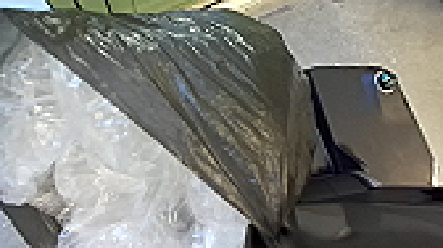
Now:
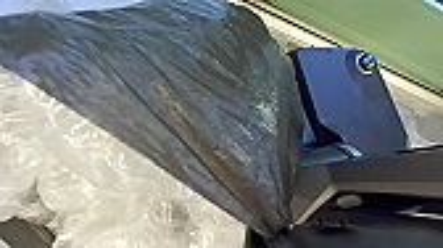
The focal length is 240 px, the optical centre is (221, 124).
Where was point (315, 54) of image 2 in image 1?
[330, 72]
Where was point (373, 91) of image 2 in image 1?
[393, 109]
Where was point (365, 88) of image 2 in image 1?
[384, 107]
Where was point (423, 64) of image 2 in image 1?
out of view
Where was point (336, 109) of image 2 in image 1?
[353, 127]
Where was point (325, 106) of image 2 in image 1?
[341, 124]
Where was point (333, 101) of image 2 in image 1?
[350, 119]
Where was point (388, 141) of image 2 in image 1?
[411, 163]
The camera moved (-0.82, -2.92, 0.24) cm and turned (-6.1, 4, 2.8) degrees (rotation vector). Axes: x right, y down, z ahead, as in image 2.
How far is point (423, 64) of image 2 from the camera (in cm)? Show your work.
In image 1: out of view, so can't triangulate
Depth ≈ 103.4 cm
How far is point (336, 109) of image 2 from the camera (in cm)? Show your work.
In image 1: (353, 127)
Lens distortion: small
Without the rotation = (353, 127) rotated by (6.1, -4, -2.8) degrees = (332, 96)
Parallax in y = 96 − 109 = -13 px
Pixels from centre = 96 − 124 = -28 px
Depth = (focal length × move down − pixels from centre × move ahead) / parallax = (240 × (-2.92) − (-28) × 0.24) / (-13) = (-700.8 − (-6.72)) / (-13) = -694.08 / (-13) = 53.4 cm
